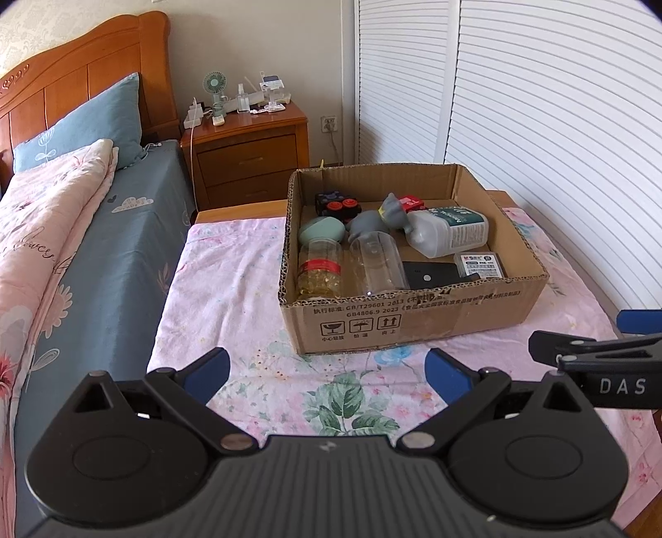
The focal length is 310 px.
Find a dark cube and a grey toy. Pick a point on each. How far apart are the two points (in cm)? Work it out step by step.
Dark cube: at (334, 205), depth ≈ 38.7 cm
Grey toy: at (389, 217), depth ≈ 33.3 cm
Difference in the image plane ≈ 6.4 cm
Depth difference = 38.7 - 33.3 = 5.4 cm
Straight-line distance = √(difference in the image plane² + depth difference²) = √(6.4² + 5.4²) = 8.4 cm
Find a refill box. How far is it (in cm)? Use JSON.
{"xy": [480, 265], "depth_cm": 32.0}
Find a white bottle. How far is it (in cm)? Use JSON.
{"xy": [451, 231], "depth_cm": 30.7}
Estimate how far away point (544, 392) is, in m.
0.069
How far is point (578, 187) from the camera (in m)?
0.399
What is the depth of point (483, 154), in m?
0.631
